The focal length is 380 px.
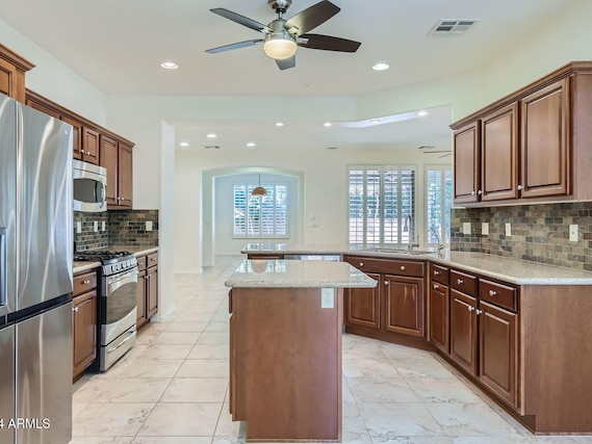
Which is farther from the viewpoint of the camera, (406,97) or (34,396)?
(406,97)

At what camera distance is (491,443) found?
210cm

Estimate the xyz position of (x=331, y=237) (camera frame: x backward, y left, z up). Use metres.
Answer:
(-8.07, -0.76, -0.33)

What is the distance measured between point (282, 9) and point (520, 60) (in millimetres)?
2025

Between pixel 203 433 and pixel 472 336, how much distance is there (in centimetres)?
191

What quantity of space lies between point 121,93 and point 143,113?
32cm

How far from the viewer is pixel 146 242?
15.0 feet

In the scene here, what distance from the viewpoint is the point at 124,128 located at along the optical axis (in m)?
4.59

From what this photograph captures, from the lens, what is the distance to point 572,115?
6.99 ft

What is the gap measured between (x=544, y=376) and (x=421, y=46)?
261 centimetres

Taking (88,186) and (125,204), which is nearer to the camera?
(88,186)

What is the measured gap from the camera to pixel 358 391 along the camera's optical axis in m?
2.73

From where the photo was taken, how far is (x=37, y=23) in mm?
2906

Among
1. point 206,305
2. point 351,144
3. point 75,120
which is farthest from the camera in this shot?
point 351,144

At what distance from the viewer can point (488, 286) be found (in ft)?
8.14

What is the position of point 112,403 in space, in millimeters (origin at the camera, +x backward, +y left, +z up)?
(-2594, 1230, -1225)

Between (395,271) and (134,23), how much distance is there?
301 cm

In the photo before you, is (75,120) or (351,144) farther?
(351,144)

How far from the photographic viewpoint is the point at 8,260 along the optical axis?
1.67m

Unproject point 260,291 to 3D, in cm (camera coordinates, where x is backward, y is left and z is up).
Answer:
(-212, 20, -39)

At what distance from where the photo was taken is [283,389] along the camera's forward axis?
6.90 ft

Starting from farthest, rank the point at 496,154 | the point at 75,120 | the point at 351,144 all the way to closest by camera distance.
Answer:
the point at 351,144 → the point at 75,120 → the point at 496,154

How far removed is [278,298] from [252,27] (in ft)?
5.55
